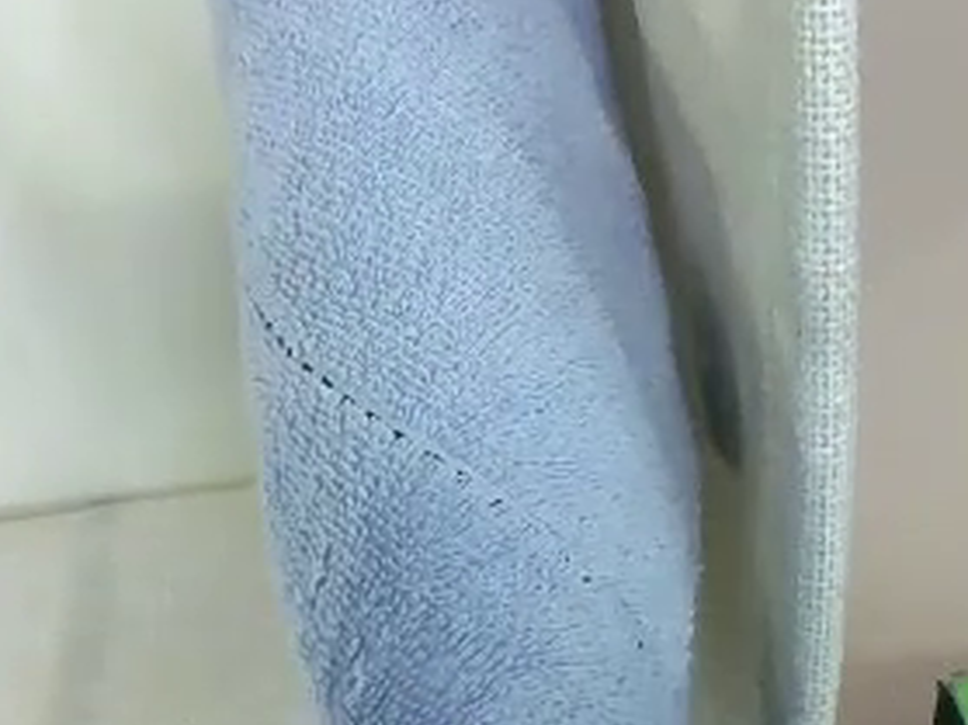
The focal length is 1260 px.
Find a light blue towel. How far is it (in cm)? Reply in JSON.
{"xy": [452, 310], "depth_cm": 16.6}
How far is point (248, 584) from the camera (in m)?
0.282
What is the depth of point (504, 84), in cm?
18.0
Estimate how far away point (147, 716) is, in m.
0.248
